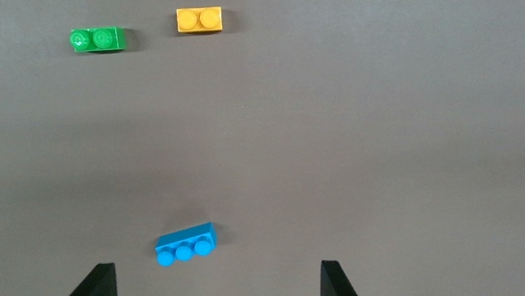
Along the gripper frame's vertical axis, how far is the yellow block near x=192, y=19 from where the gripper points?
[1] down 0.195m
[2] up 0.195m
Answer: 2
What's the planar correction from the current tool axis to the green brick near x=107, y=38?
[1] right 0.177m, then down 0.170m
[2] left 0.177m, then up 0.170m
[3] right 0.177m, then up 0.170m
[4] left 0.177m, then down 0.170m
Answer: 2
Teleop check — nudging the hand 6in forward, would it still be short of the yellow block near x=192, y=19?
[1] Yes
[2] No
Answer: 1
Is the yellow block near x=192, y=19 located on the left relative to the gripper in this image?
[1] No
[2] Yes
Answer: 2
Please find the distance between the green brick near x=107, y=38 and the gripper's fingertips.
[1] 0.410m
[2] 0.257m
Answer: 1
